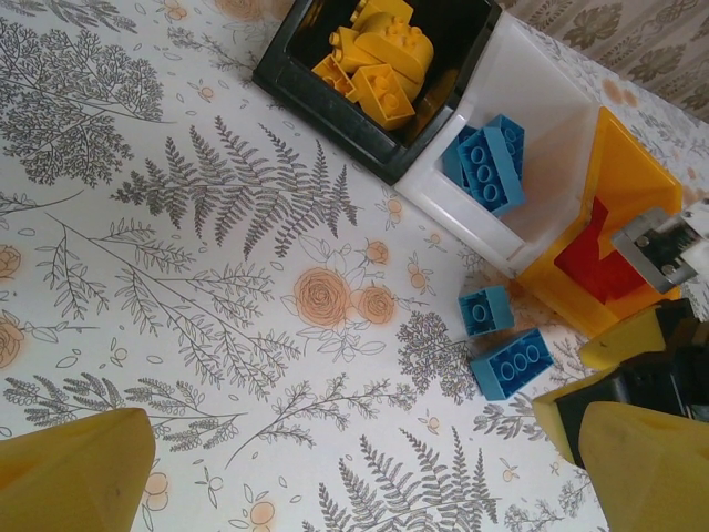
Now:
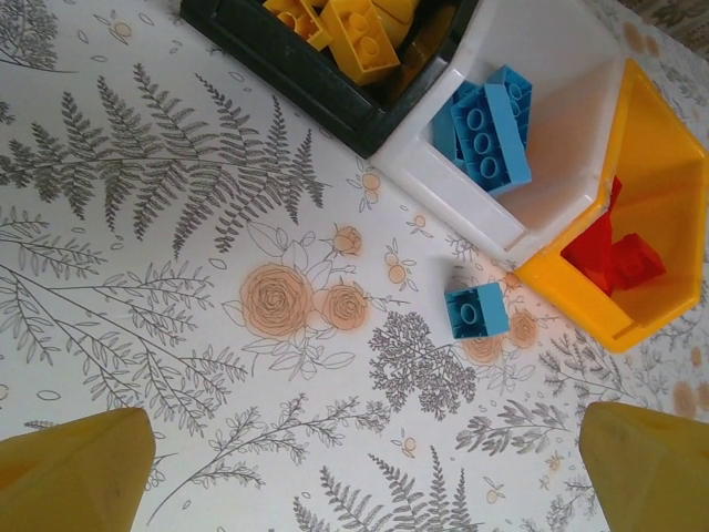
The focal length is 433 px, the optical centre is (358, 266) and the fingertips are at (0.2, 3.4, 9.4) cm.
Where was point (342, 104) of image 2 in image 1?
[373, 143]
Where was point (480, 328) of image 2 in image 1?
[490, 324]
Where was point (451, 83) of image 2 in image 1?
[457, 125]
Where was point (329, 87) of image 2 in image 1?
[362, 130]
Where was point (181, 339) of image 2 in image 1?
[250, 323]
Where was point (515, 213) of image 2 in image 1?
[514, 229]
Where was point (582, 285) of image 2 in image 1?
[575, 291]
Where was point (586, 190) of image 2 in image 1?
[571, 208]
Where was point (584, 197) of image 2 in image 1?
[570, 214]
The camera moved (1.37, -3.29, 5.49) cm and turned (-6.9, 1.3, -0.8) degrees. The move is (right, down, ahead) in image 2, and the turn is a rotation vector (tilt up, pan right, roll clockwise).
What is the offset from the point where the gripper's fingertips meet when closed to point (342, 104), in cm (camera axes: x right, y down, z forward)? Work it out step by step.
Same point in image 1: (373, 143)
Lens distortion: small
Corrected for the turn = (373, 143) rotated by (6.9, -1.3, 0.8) degrees = (366, 85)
Parallax in x = 366 − 342 = 24 px
Pixels from centre = 366 − 358 = 8 px
Depth = (focal length × move right − pixels from centre × move ahead) ÷ parallax = (433 × 1.37 − 8 × 5.49) ÷ 24 = (593.21 − 43.92) ÷ 24 = 549.29 ÷ 24 = 22.9 cm
Right of the camera = (x − centre x) × depth ÷ focal length = (342 − 358) × 22.9 ÷ 433 = -0.8 cm
Down from the camera = (y − centre y) × depth ÷ focal length = (104 − 266) × 22.9 ÷ 433 = -8.6 cm
Offset = (right, down, depth) − fingertips = (-0.8, -8.6, 22.9) − (0.2, 3.4, 9.4) = (-1.0, -12.0, 13.5) cm
Is that point where the fingertips would close? no
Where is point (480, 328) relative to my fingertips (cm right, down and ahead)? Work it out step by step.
Same point in image 1: (490, 324)
Lens distortion: small
Corrected for the turn = (490, 324) rotated by (6.9, -1.3, 0.8) degrees = (478, 273)
Parallax in y = 273 − 328 = -55 px
Pixels from centre = 273 − 266 = 7 px
Depth = (focal length × move down − pixels from centre × move ahead) ÷ parallax = (433 × (-3.29) − 7 × 5.49) ÷ (-55) = (-1424.57 − 38.43) ÷ (-55) = -1463 ÷ (-55) = 26.6 cm
Right of the camera = (x − centre x) × depth ÷ focal length = (480 − 358) × 26.6 ÷ 433 = 7.5 cm
Down from the camera = (y − centre y) × depth ÷ focal length = (328 − 266) × 26.6 ÷ 433 = 3.8 cm
Offset = (right, down, depth) − fingertips = (7.5, 3.8, 26.6) − (0.2, 3.4, 9.4) = (7.3, 0.4, 17.2) cm
Is that point where the fingertips would close? no
